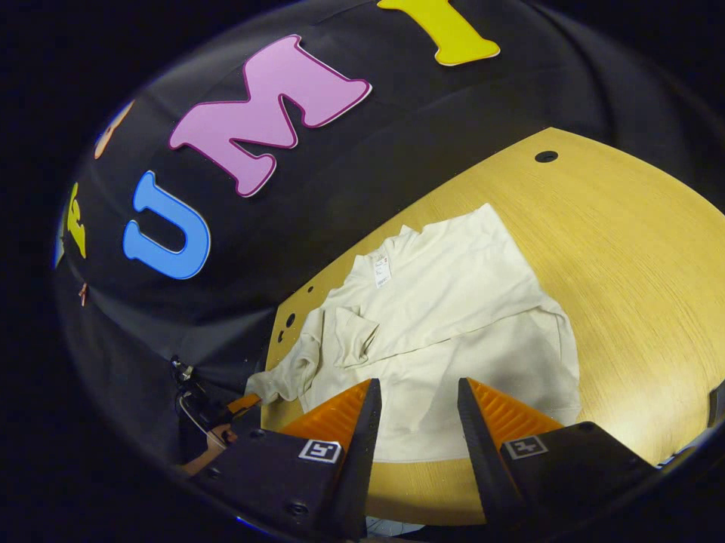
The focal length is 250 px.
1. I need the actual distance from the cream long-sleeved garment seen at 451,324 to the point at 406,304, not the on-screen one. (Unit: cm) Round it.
11 cm
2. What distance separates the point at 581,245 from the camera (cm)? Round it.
22 cm
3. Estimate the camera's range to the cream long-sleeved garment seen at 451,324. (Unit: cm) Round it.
30 cm
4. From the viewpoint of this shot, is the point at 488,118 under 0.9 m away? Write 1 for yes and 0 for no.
1
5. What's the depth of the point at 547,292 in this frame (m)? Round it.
0.23 m
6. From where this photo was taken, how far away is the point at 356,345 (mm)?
396 mm
